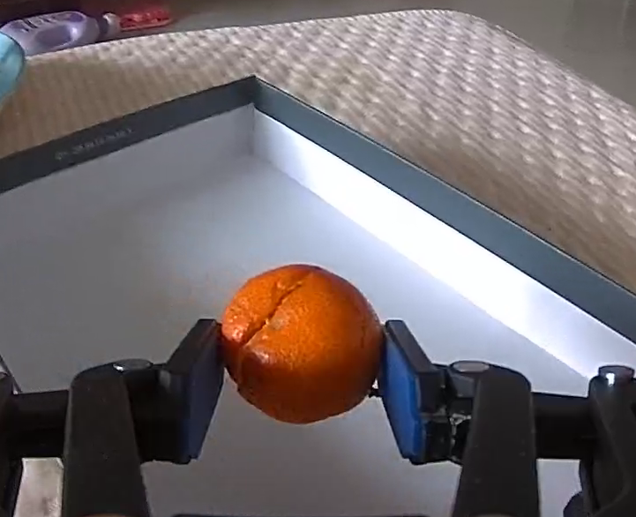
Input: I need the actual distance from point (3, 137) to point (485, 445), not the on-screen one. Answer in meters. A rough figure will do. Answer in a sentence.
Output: Between point (3, 137) and point (485, 445), the distance is 0.33 m.
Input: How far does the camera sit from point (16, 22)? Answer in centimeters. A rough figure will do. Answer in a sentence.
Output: The depth of point (16, 22) is 144 cm.
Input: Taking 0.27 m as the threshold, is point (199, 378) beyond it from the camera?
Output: no
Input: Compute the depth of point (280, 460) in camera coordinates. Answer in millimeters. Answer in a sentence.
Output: Seen from the camera, point (280, 460) lies at a depth of 199 mm.
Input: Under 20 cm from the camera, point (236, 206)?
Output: no
